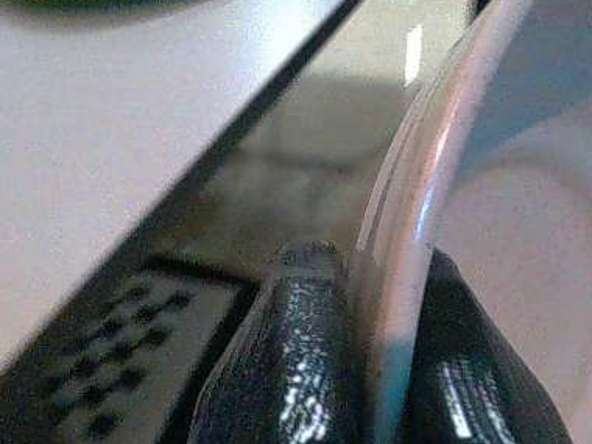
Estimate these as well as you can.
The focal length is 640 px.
(1) i need the depth for the surface at (320, 354)
A. 6.4 cm
B. 16.1 cm
C. 10.1 cm
D. 4.0 cm
Solution: A
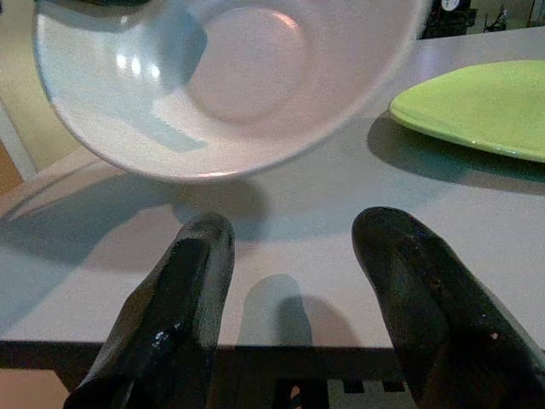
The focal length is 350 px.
(2) i need the depth for the surface at (285, 312)
A. 21.6 cm
B. 12.0 cm
Solution: B
